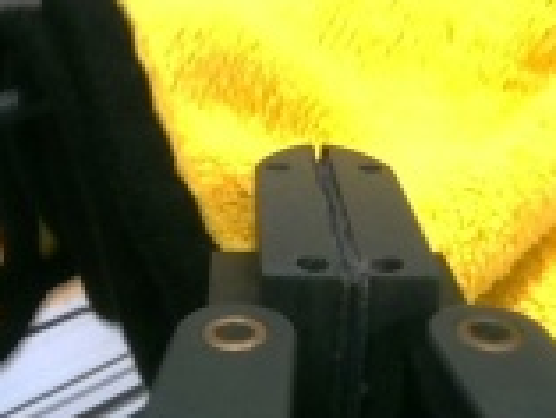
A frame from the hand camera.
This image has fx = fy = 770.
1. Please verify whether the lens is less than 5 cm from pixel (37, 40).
no
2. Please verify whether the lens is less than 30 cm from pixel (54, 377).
no
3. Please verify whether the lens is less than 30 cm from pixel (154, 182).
yes
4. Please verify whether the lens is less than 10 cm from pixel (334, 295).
yes
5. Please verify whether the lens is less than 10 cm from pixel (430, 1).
no
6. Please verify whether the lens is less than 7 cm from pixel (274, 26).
no
